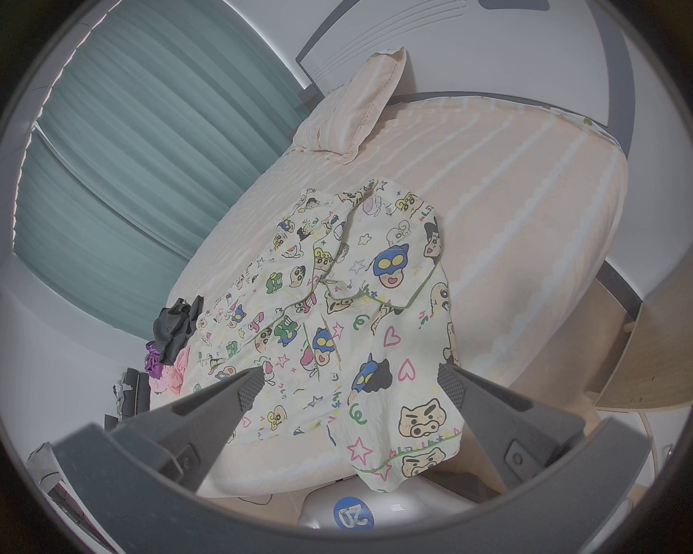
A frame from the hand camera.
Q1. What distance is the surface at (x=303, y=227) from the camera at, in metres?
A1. Somewhere near 0.394 metres.

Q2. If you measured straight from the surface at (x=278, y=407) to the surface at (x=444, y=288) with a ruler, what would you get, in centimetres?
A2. About 27.3 centimetres, straight-line.

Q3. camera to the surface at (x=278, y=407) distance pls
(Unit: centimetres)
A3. That's 22.8 centimetres.

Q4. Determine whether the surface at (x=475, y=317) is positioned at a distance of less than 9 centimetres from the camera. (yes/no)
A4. No.

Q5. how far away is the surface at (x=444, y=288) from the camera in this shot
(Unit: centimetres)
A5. It's about 18.8 centimetres away.

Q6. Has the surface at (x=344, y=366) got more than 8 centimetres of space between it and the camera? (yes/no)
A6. Yes.

